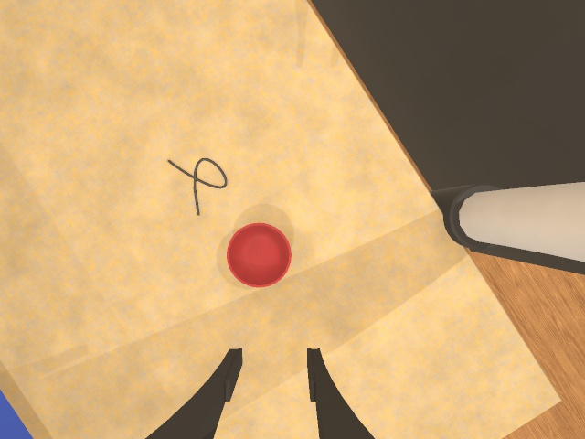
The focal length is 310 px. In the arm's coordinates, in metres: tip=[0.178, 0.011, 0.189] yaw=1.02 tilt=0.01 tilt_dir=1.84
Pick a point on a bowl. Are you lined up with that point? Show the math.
Bowl: pixel (259, 255)
Going straight down, the gripper lands at: (285, 268)
Gap right in the image ≈ -0.037 m
Gap up in the image ≈ 0.015 m
Image right, in the arm's axes = (cos(yaw), sin(yaw)) = (cos(1.02), sin(1.02)) = (0.523, 0.852)
Image up, in the arm's axes = (-sin(yaw), cos(yaw)) = (-0.852, 0.523)
Move = gap right · image right + gap up · image up = -0.037 · (0.523, 0.852) + 0.015 · (-0.852, 0.523) = (-0.032, -0.024) m
Goal = tip + move = (0.178, 0.011) + (-0.032, -0.024) = (0.146, -0.013) m
Distance to move = √((-0.032)² + (-0.024)²) = 0.040 m
Lined up (within 0.02 m)? 0.040 ≥ 0.02, so no
